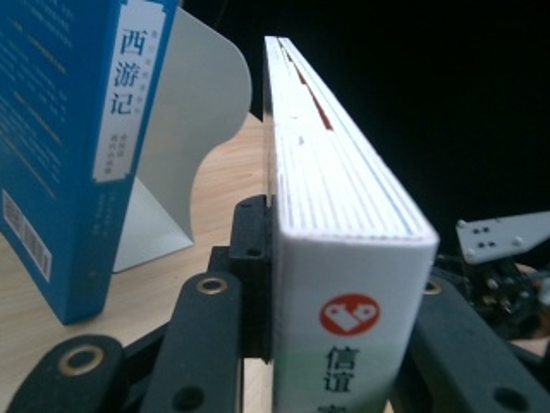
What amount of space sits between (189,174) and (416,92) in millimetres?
711

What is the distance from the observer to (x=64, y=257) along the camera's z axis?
0.676ft

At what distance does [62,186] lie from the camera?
18.5 cm

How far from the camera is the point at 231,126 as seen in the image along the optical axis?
0.942 ft

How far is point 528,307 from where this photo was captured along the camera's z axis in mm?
281

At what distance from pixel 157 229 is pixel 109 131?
0.608ft

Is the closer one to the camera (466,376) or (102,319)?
(466,376)

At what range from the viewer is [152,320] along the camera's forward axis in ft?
0.88

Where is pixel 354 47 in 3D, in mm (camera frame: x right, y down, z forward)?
(222, -446, 1052)

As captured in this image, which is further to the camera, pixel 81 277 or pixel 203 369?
pixel 81 277

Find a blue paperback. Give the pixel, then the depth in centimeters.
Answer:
(38, 129), 18.5 centimeters

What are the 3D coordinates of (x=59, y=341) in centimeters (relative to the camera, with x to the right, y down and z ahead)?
(-13.7, 8.5, 22.8)

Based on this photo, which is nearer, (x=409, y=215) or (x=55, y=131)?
(x=409, y=215)

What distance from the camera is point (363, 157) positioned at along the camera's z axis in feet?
0.23

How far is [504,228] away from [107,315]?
287 mm

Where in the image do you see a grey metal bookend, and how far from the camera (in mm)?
(193, 129), 313 mm

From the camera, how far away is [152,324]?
0.870 ft

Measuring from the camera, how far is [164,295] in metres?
0.29

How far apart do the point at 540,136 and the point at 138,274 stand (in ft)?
2.30
